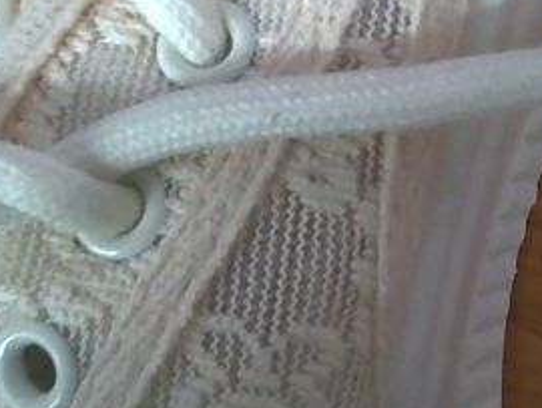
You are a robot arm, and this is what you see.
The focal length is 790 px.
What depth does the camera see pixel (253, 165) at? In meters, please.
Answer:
0.065 m
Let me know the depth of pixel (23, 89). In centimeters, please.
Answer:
7.1 cm
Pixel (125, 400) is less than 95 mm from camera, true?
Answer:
Yes
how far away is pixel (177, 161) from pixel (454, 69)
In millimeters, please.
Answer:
24 mm
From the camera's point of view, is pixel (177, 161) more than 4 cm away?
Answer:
Yes
